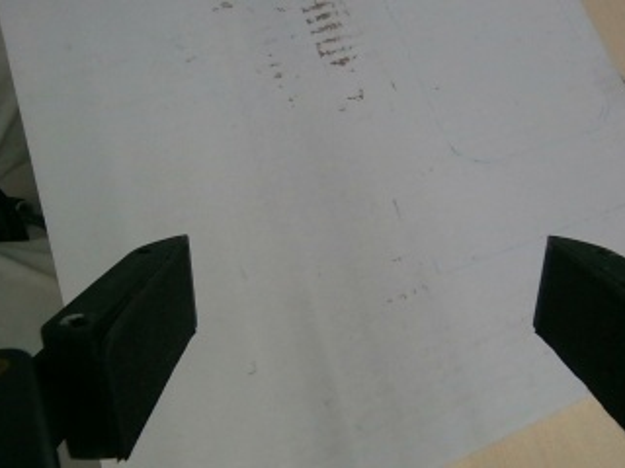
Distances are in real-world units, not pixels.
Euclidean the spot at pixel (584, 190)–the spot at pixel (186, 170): 325 mm
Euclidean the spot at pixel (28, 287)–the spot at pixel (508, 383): 429 mm
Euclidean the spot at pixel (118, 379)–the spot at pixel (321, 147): 276 mm
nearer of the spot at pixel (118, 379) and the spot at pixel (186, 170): The spot at pixel (118, 379)
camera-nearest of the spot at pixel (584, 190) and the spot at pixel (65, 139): The spot at pixel (65, 139)
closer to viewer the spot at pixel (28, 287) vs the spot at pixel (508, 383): The spot at pixel (508, 383)
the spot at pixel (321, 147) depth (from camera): 326 mm
